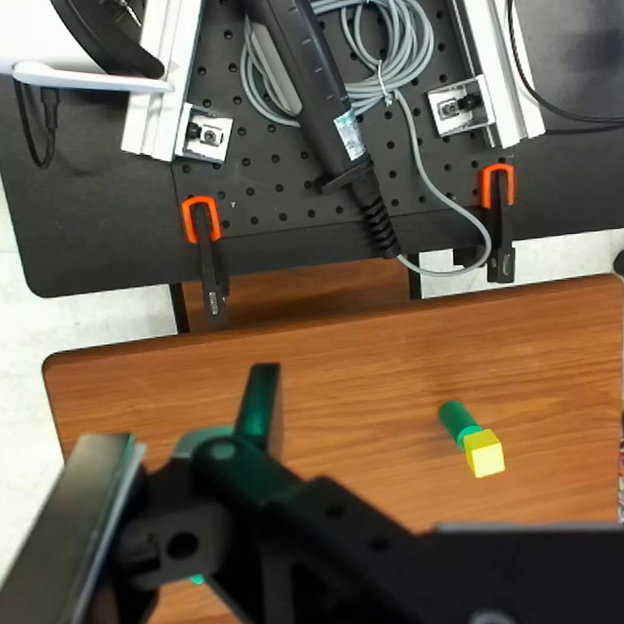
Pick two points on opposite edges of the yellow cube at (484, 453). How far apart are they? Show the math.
Real size ~ 4.1 cm
Edge pixels: (478, 432), (490, 474)
Size in pixels = sqrt((490 - 478)**2 + (474 - 432)**2) = 44 px
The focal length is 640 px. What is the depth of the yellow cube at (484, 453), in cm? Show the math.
Depth = focal length * real size / size in pixels = 640 * 4.1 / 44 = 59.6 cm
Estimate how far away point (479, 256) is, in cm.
65.1
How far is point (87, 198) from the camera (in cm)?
56.5
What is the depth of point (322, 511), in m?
0.091
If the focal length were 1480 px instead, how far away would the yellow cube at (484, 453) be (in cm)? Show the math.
Depth = focal length * real size / size in pixels = 1480 * 4.1 / 44 = 137.9 cm
